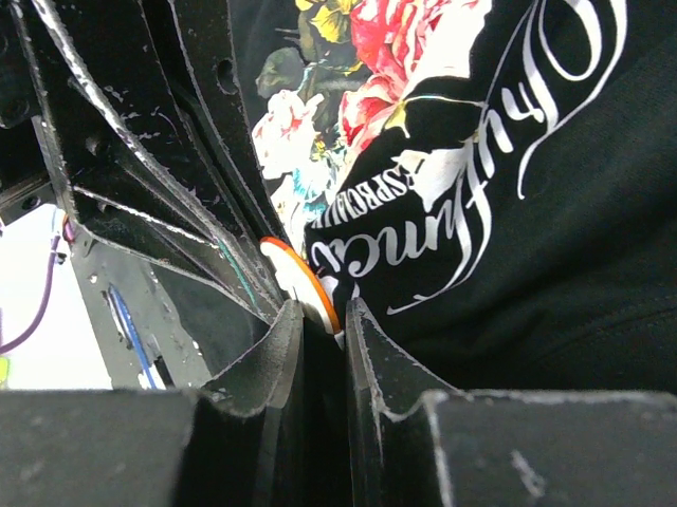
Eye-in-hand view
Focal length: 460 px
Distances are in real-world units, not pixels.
<question>Give an estimate of the distance between the point at (653, 354) and the point at (577, 320).</question>
<answer>My estimate is 2.1 cm.</answer>
<question>Measure the point at (555, 200) to the point at (259, 271), straight line.</question>
<answer>Straight line: 8.9 cm.</answer>
<question>Which one is less deep in the scene, the point at (636, 199) or the point at (259, 271)?</question>
<answer>The point at (636, 199) is closest.</answer>
<question>Give me the depth of the point at (446, 172).</question>
<answer>It's roughly 17.5 cm from the lens.</answer>
<question>How far from the point at (446, 172) is the point at (636, 199)?</question>
<answer>Close to 7.0 cm.</answer>
<question>Please tell me the depth of the point at (577, 320) as seen from the camera.</question>
<answer>That's 13.7 cm.</answer>
<question>Which is nearer to us in this shot, the point at (430, 314) or the point at (555, 200)?</question>
<answer>The nearer one is the point at (555, 200).</answer>
<question>The point at (653, 354): less than 5 cm from camera? True or false?</question>
<answer>false</answer>
